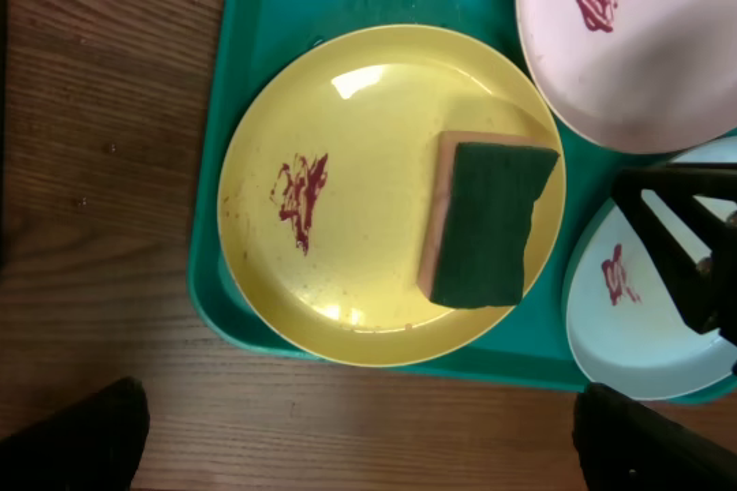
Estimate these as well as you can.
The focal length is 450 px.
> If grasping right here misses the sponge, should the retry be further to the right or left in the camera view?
Right
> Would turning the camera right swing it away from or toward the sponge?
Toward
